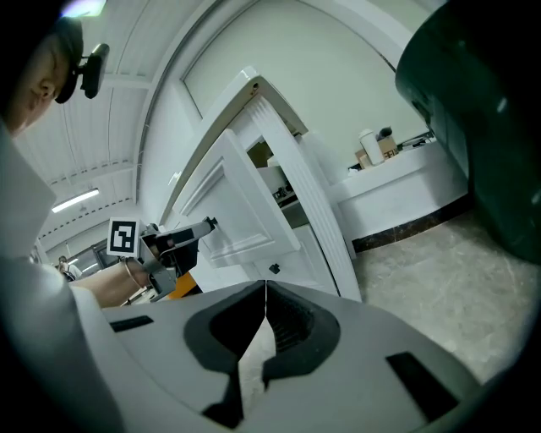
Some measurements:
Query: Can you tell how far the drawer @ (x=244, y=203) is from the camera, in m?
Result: 0.206 m.
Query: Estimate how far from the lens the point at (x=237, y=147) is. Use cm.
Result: 17.5 cm.
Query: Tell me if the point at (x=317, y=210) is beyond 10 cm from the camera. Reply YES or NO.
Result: YES.
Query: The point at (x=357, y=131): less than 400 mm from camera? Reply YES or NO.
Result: NO.
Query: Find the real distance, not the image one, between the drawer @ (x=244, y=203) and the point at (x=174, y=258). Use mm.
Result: 186 mm.
